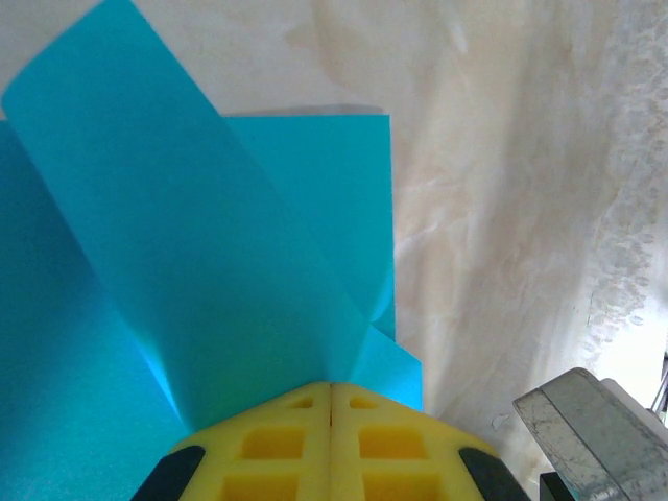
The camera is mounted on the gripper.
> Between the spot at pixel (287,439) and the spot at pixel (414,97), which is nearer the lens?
spot at pixel (287,439)
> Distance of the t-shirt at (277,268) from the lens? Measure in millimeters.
no t-shirt in this image
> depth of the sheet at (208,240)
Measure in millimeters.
69
